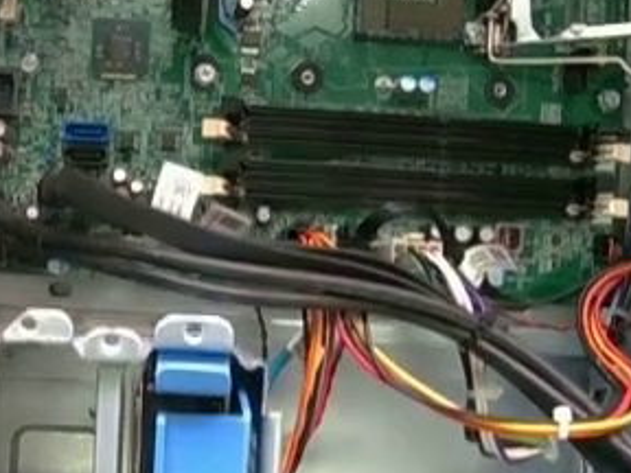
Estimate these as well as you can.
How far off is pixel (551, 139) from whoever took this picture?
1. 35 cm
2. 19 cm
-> 1.
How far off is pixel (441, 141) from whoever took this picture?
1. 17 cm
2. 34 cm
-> 2.
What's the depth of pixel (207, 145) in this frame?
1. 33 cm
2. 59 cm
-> 1.
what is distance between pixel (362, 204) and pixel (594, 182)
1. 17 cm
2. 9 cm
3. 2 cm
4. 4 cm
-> 2.
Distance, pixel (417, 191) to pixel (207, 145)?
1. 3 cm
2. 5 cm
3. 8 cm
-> 3.
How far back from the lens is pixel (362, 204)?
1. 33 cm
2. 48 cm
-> 1.
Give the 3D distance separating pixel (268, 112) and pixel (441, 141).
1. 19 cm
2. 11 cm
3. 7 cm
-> 3.
